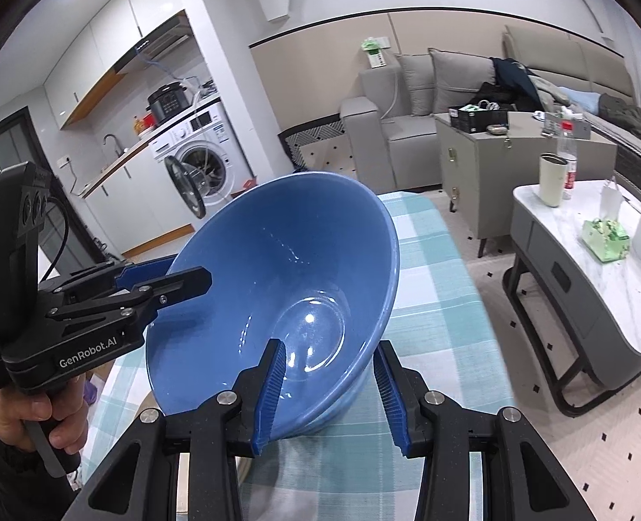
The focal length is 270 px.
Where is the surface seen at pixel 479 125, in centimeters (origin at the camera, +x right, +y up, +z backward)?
(48.2, 42.8, -63.9)

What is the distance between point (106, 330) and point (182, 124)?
1754mm

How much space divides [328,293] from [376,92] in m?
1.86

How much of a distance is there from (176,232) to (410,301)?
7.211ft

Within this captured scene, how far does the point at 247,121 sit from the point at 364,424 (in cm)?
162.8

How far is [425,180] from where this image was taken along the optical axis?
134.0 cm

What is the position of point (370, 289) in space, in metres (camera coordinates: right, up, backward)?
(0.028, -0.016, -0.145)

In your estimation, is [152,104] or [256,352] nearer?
[256,352]

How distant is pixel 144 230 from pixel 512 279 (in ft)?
8.62

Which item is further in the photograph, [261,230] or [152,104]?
[152,104]

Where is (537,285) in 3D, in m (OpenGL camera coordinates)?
(0.780, -0.071, -0.723)

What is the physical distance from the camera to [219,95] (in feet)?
4.31

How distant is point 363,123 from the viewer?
3.817ft

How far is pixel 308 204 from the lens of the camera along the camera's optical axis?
18.0 cm

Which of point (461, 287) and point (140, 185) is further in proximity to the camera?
point (140, 185)

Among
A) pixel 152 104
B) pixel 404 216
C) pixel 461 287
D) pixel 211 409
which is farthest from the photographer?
pixel 152 104

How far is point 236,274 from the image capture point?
0.20 metres

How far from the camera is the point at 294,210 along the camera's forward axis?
18.7 centimetres

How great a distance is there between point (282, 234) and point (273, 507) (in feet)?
0.88

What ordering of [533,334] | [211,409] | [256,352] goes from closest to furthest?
[211,409], [256,352], [533,334]

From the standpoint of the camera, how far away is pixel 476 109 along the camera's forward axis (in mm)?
644

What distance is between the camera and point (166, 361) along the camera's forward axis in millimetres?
141

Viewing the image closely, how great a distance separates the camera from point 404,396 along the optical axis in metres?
0.07
